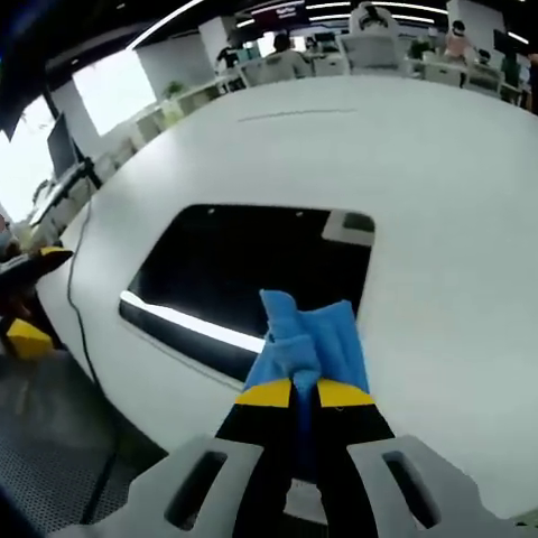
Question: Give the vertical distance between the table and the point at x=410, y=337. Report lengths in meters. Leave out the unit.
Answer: 0.000

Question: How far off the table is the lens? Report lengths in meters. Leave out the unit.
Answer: 0.147

